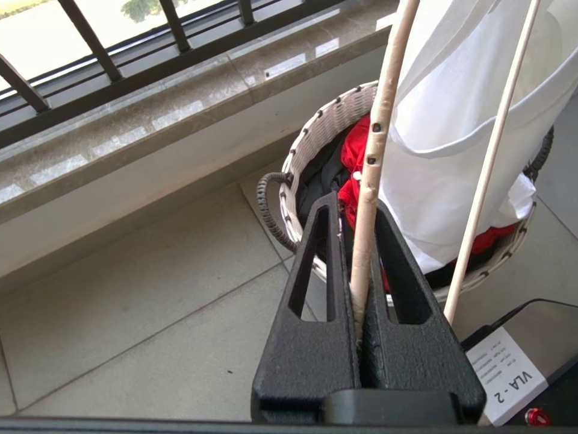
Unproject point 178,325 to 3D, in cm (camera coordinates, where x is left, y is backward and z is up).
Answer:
(23.5, -84.8, -23.3)

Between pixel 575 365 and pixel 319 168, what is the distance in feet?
1.585

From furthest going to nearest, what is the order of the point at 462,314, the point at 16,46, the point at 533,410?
the point at 462,314
the point at 16,46
the point at 533,410

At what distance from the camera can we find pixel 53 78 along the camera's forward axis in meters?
0.706

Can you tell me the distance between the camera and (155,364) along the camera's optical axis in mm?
818

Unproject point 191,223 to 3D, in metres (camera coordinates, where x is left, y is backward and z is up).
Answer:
(0.230, -0.941, -0.017)

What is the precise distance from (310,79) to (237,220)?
1.182 ft

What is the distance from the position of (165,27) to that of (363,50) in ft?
1.261

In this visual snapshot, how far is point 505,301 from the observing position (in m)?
0.804

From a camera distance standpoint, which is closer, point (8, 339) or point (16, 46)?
point (16, 46)

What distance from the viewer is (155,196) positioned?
0.869 m

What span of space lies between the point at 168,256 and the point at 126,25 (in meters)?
0.475

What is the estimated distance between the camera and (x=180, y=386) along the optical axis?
2.611 ft

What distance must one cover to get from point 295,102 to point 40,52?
1.495 feet

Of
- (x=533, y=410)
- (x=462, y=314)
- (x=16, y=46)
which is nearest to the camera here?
(x=533, y=410)

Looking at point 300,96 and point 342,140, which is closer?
point 342,140

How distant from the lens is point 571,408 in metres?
0.511

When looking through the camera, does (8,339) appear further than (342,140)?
Yes

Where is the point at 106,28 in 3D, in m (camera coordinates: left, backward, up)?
(0.310, -0.685, 0.321)

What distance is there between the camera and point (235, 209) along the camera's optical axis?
94.9 cm

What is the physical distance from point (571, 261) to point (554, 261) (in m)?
0.038

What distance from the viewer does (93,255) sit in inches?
36.35

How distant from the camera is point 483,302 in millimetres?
807
